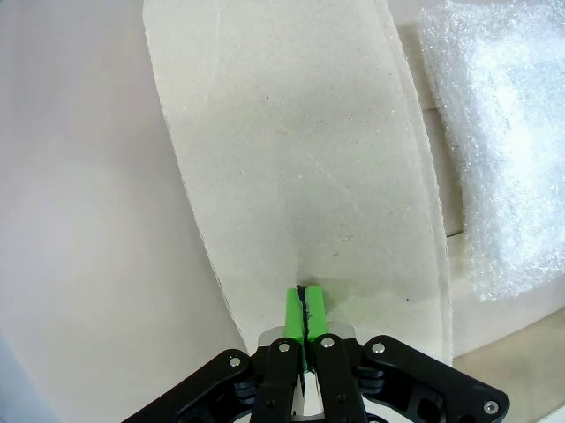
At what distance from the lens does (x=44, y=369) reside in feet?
0.95

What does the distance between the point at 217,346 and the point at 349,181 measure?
7.47 inches

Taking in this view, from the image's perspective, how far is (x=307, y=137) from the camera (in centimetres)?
14.1

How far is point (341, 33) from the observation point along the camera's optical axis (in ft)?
0.41

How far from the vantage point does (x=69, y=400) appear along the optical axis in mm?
298

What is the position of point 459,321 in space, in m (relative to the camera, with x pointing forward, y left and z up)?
(0.237, -0.155, -0.092)

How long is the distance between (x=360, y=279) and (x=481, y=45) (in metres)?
0.20

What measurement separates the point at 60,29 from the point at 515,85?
38.3 cm

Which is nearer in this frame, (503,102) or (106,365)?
(503,102)

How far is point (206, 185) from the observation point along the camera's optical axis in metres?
0.15

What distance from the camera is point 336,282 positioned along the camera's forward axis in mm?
157

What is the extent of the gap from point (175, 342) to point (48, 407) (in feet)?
0.99

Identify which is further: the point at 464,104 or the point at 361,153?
the point at 464,104

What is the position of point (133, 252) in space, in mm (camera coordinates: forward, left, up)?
(239, 119, -30)

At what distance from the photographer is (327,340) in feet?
0.36

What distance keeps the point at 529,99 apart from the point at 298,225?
0.721 ft

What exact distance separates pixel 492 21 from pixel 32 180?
1.369 feet

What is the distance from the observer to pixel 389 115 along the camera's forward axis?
0.13m

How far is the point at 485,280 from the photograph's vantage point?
227 millimetres

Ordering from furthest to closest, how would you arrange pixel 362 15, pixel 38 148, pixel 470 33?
pixel 38 148 > pixel 470 33 > pixel 362 15

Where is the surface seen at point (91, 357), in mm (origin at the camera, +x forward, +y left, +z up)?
(272, 200, -150)

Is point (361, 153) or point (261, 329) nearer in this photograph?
point (361, 153)

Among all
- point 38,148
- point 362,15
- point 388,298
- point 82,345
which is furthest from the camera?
point 82,345
